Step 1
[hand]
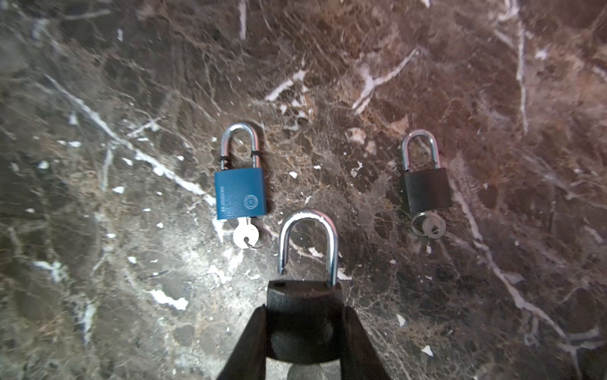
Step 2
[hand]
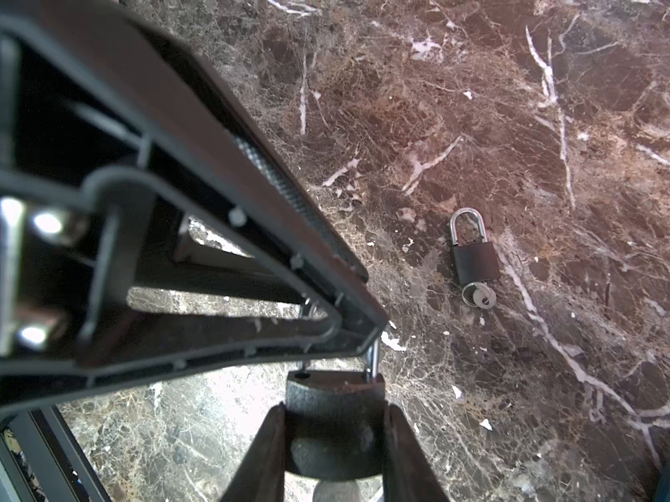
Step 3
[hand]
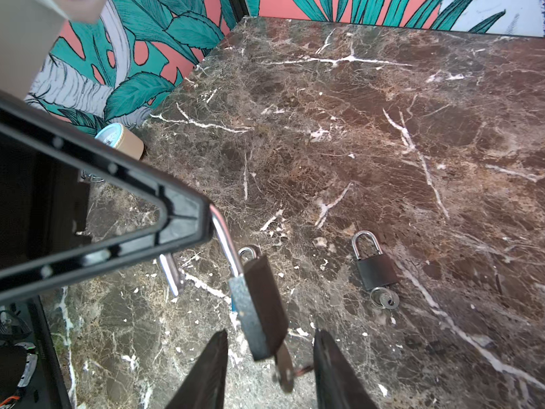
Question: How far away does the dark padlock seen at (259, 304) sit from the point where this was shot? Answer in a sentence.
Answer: The distance between the lens and the dark padlock seen at (259, 304) is 7.6 cm.

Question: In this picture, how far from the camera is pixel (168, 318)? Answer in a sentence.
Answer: In camera coordinates, pixel (168, 318) has a depth of 28.4 cm.

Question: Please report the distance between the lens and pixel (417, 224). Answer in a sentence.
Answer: From where the picture was taken, pixel (417, 224) is about 24.8 cm away.

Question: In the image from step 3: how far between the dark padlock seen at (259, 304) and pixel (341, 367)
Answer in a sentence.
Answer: In the real scene, the dark padlock seen at (259, 304) and pixel (341, 367) are separated by 3.0 cm, point to point.

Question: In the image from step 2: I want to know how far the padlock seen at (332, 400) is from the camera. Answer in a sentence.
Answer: Relative to the camera, the padlock seen at (332, 400) sits at a depth of 8.1 cm.

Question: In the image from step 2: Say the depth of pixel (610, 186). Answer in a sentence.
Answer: The camera's distance to pixel (610, 186) comes out to 23.5 cm.

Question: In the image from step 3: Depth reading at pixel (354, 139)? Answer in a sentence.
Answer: The scene depth at pixel (354, 139) is 32.5 cm.

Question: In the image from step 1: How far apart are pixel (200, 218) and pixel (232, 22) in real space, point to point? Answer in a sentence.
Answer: distance from pixel (200, 218) to pixel (232, 22) is roughly 15.9 cm

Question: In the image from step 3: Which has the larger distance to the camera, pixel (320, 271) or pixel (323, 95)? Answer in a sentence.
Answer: Ranking pixel (320, 271) and pixel (323, 95) by depth, the farther comes out as pixel (323, 95).

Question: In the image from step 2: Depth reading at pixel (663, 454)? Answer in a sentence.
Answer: Pixel (663, 454) appears at a camera distance of 19.2 cm.

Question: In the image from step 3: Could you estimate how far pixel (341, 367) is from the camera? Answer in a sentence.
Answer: Pixel (341, 367) sits 6.9 cm from the camera.

